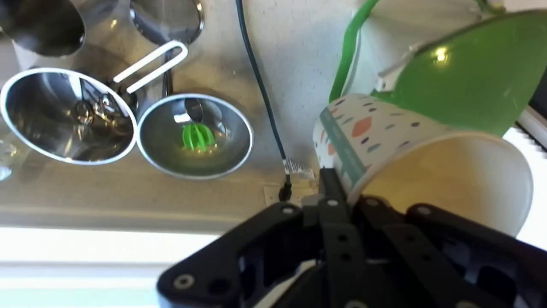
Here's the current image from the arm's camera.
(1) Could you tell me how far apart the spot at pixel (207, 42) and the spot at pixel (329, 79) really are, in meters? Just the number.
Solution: 0.224
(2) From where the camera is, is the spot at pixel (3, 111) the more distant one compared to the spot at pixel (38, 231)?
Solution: No.
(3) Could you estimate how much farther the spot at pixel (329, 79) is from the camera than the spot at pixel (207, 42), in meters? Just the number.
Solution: 0.076
